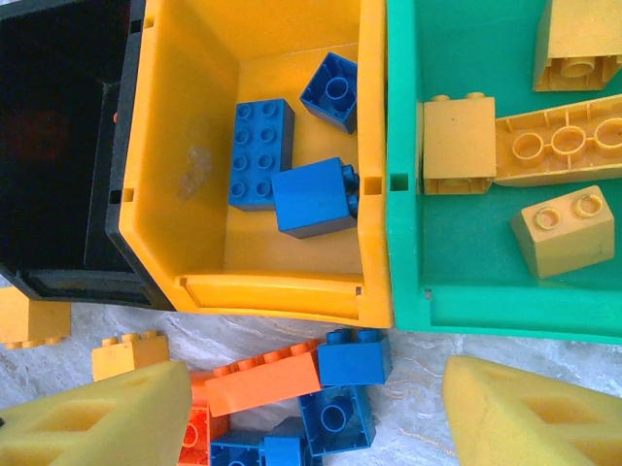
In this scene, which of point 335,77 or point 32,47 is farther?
point 32,47

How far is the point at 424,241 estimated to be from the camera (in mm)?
204

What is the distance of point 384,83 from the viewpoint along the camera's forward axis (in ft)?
0.483

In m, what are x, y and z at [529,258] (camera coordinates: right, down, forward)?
(0.103, 0.012, 0.178)

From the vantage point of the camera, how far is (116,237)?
0.179 metres

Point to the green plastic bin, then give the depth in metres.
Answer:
[466,267], 0.196 metres

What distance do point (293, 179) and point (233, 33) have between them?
10.6 centimetres

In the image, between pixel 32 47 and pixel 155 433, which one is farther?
pixel 32 47

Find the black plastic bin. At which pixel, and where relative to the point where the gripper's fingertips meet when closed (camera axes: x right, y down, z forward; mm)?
(67, 278), offset (-151, -8, 137)

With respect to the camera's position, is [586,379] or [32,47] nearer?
[586,379]

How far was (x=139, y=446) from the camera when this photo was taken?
0.069m

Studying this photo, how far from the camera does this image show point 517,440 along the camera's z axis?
0.062 meters

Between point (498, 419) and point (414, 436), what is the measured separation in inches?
5.87

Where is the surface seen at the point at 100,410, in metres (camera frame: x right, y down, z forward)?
(-0.040, 0.033, 0.070)

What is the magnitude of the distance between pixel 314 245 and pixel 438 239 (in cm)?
7.0

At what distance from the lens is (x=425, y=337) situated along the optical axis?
0.661 ft

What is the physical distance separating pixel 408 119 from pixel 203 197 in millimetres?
129

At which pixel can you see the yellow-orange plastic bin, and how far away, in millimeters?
(282, 292), 185 millimeters

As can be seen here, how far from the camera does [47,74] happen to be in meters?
0.259

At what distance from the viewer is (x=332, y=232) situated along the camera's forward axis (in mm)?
221
